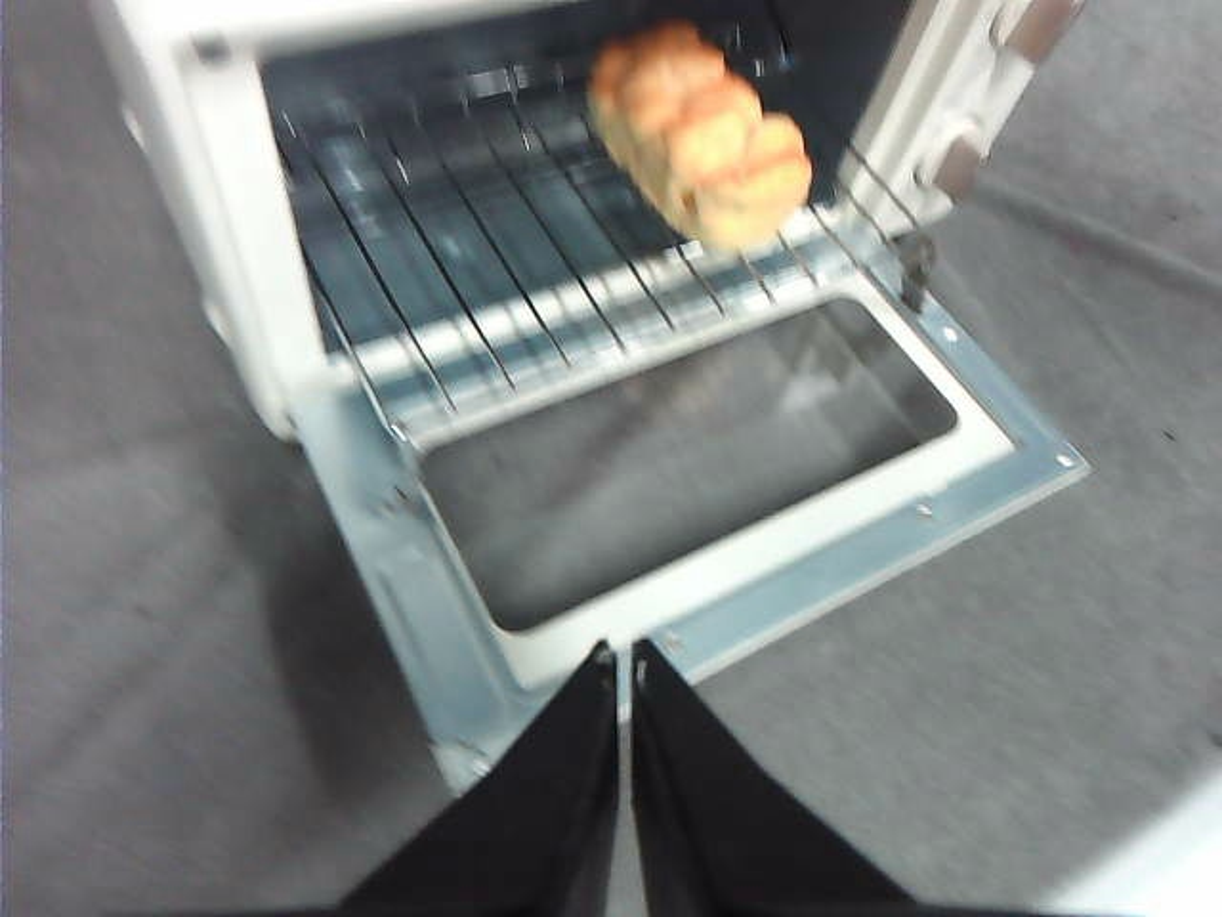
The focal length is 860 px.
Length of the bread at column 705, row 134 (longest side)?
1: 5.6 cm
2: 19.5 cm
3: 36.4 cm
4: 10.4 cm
4
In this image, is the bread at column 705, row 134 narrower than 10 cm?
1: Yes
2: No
1
